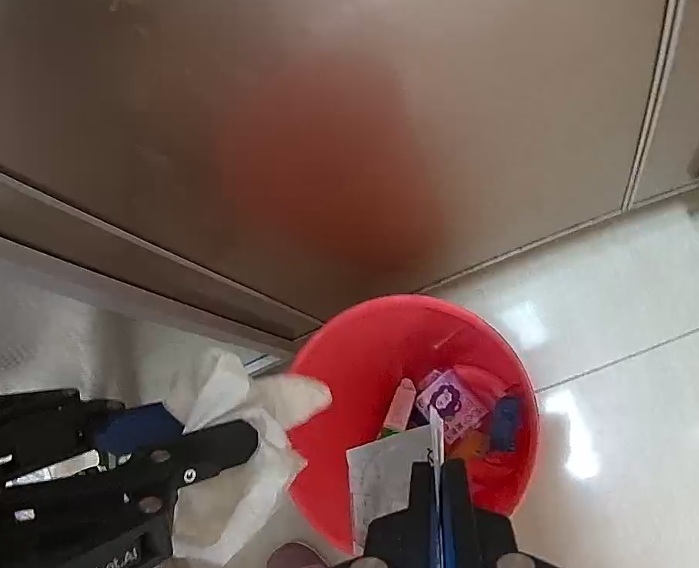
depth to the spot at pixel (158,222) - 27.6 cm
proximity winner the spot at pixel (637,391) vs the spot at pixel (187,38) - the spot at pixel (187,38)
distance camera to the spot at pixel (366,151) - 27.5 cm
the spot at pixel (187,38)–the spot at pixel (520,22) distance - 15.5 cm
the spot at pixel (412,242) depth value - 40.5 cm
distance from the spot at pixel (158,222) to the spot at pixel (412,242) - 21.6 cm
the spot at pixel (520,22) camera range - 20.0 cm
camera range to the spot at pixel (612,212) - 43.6 cm
